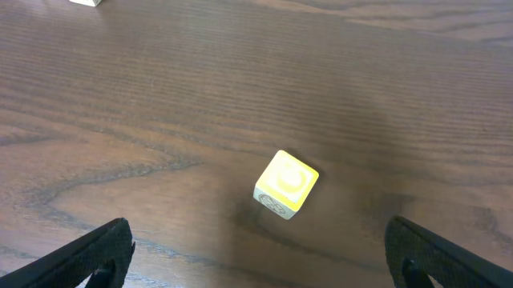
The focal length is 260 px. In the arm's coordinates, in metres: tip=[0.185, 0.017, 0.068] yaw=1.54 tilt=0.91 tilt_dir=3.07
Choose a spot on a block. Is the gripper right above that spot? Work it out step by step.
Block: at (285, 182)
Going straight down, the gripper lands at: (247, 255)
Gap right in the image ≈ 0.022 m
Gap up in the image ≈ 0.040 m
Image right, in the arm's axes = (cos(yaw), sin(yaw)) = (cos(1.54), sin(1.54)) = (0.031, 1.000)
Image up, in the arm's axes = (-sin(yaw), cos(yaw)) = (-1.000, 0.031)
Move = gap right × image right + gap up × image up = 0.022 × (0.031, 1.000) + 0.040 × (-1.000, 0.031) = (-0.039, 0.023) m
Target = tip + move = (0.185, 0.017) + (-0.039, 0.023) = (0.146, 0.040) m
Length of the move = √((-0.039)² + 0.023²) = 0.045 m
Lined up (within 0.02 m)? 0.045 ≥ 0.02, so no
